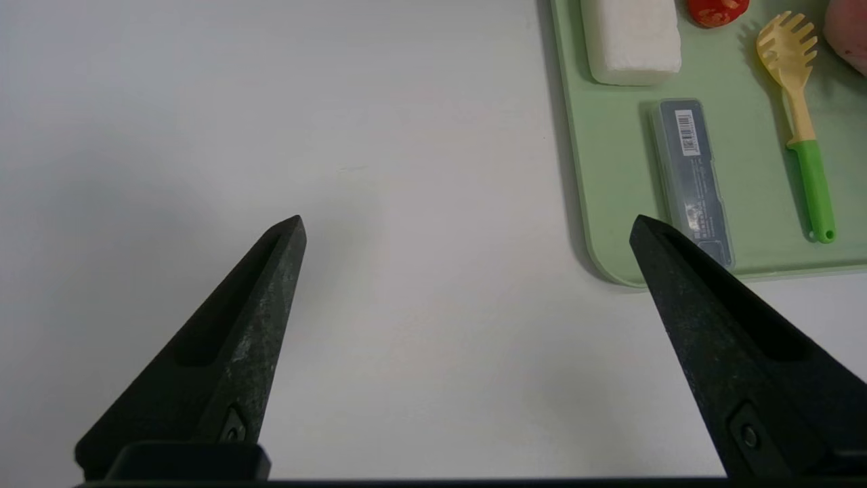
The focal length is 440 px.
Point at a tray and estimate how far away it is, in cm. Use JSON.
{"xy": [723, 78], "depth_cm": 33.7}
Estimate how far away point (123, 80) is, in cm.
28.5
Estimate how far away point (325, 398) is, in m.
0.27
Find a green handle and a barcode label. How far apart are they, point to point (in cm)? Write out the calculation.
Green handle: at (817, 194), depth ≈ 31.6 cm
Barcode label: at (681, 114), depth ≈ 31.1 cm
Offset across the image ≈ 11.7 cm
Depth offset = 31.6 - 31.1 = 0.5 cm
Straight-line distance = √(offset across the image² + depth offset²) = √(11.7² + 0.5²) = 11.7 cm
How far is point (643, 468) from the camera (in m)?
0.28
